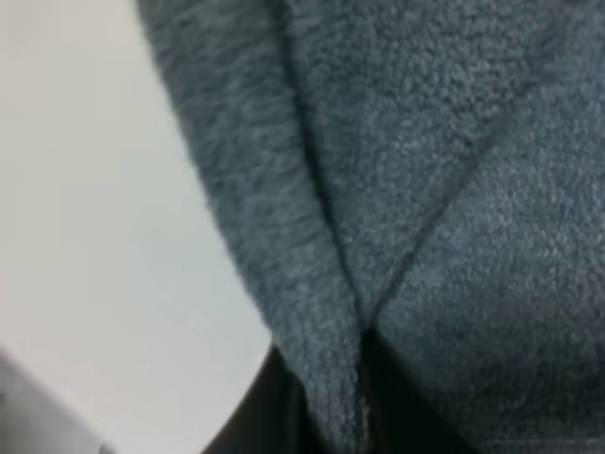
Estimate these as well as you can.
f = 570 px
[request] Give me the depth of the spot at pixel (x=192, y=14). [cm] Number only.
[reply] 10.7
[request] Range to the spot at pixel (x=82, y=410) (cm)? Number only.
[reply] 13.5
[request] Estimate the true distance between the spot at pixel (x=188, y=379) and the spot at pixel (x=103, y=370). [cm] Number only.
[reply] 1.9
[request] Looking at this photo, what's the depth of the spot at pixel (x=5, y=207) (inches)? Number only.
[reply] 4.8
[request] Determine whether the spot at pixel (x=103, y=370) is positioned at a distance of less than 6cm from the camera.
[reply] no
